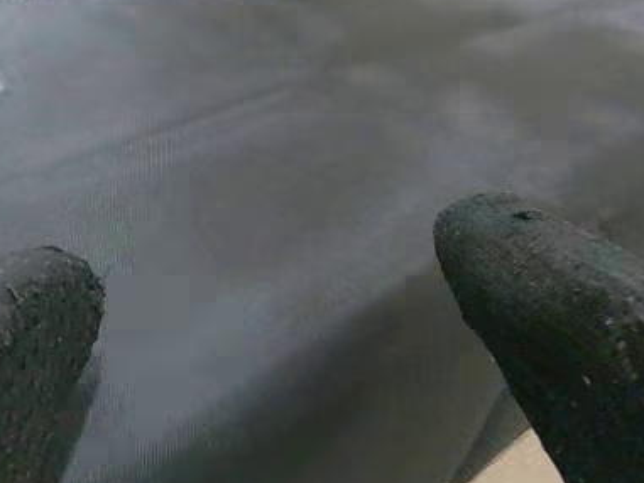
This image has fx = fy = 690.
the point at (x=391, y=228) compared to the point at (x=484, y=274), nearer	the point at (x=484, y=274)
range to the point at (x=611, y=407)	7.2 centimeters
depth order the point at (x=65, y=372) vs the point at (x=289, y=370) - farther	the point at (x=289, y=370)
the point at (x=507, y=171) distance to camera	18.7 centimeters
